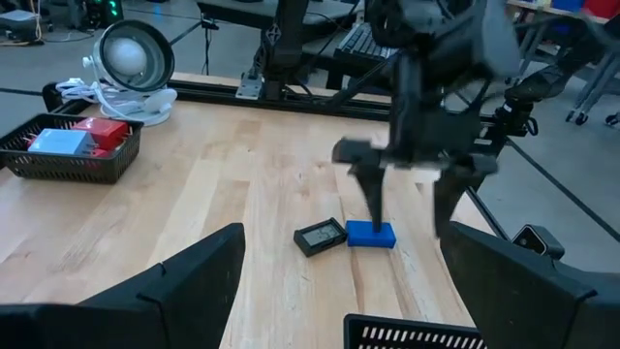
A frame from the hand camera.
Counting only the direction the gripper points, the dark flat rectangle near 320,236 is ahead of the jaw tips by 25.2 centimeters.
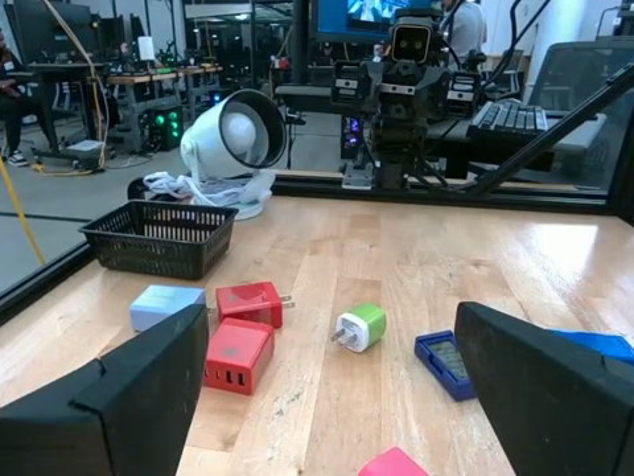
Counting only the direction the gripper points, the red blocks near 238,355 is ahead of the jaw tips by 17.5 centimeters.
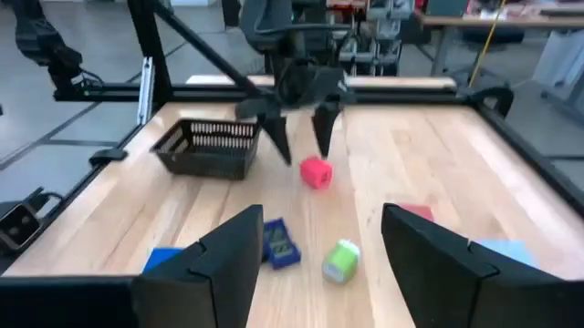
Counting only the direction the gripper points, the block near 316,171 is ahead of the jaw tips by 31.2 centimeters.
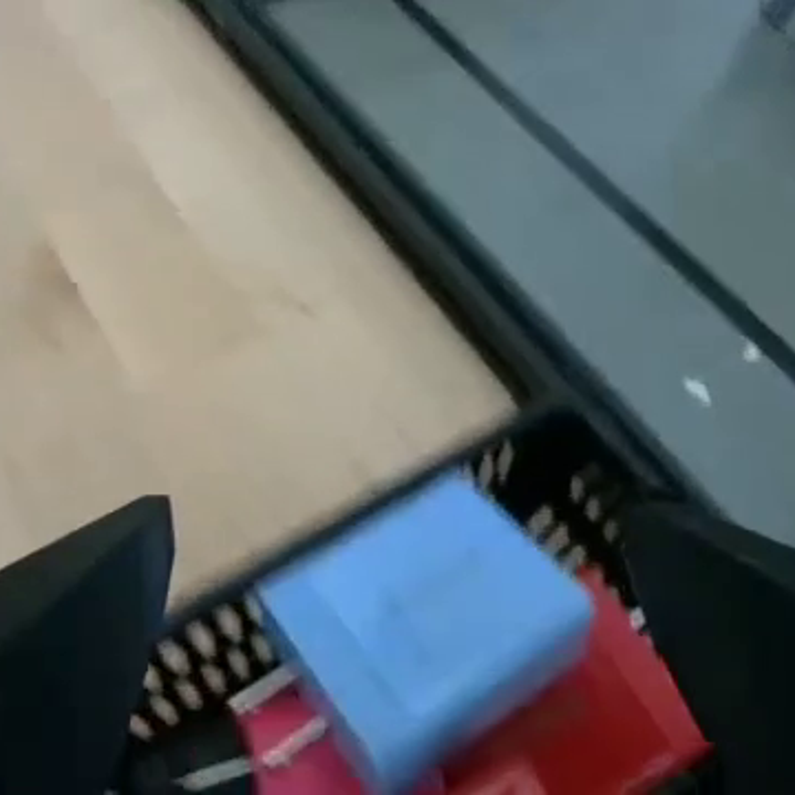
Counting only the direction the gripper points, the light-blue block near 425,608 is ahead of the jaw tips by 2.3 centimeters.
